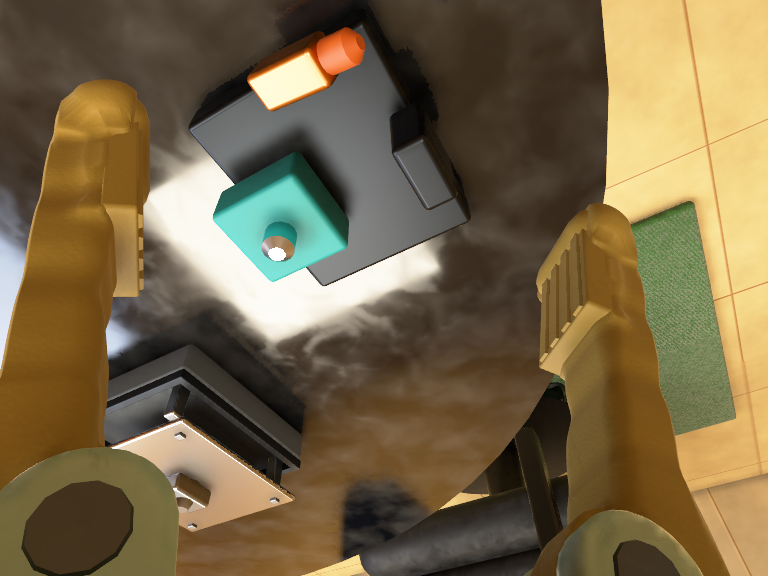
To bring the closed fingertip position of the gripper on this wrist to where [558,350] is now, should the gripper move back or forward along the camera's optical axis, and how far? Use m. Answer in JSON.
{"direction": "back", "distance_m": 0.017}

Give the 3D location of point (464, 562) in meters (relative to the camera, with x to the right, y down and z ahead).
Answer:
(0.196, 0.668, 1.304)

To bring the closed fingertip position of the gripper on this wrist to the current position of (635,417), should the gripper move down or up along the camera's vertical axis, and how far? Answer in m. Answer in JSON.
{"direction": "down", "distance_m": 0.044}

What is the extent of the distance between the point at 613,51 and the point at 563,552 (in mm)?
1139

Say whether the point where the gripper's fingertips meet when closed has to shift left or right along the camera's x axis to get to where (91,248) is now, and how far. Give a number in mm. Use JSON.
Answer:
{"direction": "left", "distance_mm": 41}

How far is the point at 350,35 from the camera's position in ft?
0.66

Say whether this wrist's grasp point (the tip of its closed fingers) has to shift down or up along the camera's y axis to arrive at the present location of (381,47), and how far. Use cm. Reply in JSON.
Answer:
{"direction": "up", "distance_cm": 8.5}

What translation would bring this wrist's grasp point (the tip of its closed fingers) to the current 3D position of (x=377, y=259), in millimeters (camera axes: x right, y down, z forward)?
(0, 6, 179)

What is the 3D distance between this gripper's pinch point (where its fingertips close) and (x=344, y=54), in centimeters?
9.5

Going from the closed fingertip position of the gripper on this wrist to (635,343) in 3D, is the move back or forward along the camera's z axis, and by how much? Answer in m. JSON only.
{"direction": "back", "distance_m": 0.030}

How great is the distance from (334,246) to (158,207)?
116 mm

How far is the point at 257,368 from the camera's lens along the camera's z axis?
1.342 ft

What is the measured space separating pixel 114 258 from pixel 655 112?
4.012ft

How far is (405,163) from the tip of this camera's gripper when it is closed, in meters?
0.10

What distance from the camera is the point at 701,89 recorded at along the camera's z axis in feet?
3.50

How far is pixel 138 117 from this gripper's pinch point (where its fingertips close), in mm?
53

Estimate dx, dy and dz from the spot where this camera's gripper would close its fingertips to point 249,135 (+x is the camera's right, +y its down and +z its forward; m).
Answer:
(-0.061, -0.051, 0.126)

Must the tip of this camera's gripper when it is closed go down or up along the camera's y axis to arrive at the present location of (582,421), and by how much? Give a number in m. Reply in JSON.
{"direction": "down", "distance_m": 0.047}

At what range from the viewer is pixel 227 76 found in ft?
0.86

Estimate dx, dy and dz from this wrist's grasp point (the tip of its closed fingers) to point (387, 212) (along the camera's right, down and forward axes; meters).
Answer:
(0.006, -0.018, 0.158)
